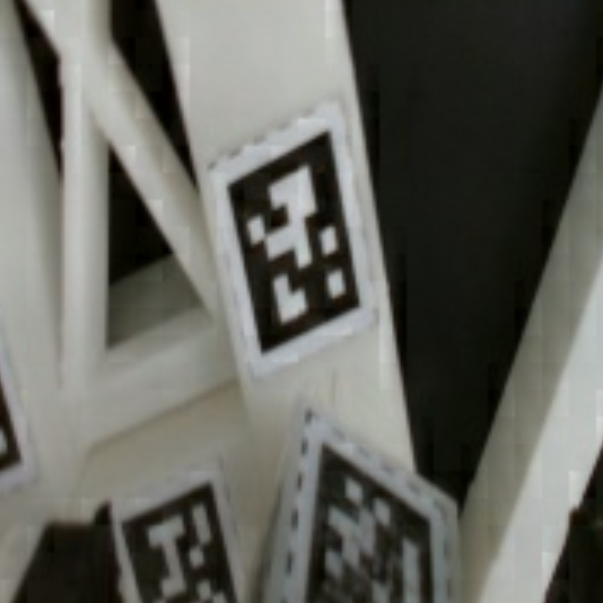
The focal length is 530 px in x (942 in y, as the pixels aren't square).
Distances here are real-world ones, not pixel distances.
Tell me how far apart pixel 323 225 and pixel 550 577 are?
0.490 feet

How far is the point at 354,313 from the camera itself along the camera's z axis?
0.108m

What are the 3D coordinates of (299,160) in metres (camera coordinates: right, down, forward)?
(0.000, -0.015, 0.102)

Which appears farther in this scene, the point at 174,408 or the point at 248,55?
the point at 174,408

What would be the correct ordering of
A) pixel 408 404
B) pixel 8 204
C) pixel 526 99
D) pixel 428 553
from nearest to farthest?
pixel 428 553, pixel 8 204, pixel 526 99, pixel 408 404

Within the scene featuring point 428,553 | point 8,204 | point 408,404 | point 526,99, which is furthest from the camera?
point 408,404

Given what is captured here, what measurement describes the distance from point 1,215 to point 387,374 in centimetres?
8.3

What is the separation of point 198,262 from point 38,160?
0.044 meters

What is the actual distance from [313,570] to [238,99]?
0.050m

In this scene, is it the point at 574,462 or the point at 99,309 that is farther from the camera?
the point at 574,462

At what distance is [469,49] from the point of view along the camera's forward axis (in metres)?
0.187

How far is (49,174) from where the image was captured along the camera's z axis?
131mm

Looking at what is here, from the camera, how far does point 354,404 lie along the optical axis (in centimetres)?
11.1

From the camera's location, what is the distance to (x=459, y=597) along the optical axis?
91 mm

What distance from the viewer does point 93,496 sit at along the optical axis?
0.119 m

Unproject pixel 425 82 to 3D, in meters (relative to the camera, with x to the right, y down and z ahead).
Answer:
(0.044, -0.044, 0.190)

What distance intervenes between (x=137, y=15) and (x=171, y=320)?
3.37 inches

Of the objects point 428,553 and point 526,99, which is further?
point 526,99

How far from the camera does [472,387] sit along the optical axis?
0.701 feet

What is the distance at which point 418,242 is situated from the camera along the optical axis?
20.2 cm

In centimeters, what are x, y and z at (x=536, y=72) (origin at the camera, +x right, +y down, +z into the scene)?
(8.4, -4.6, 18.9)

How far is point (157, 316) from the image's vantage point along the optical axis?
0.139 m

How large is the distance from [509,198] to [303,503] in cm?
14.0
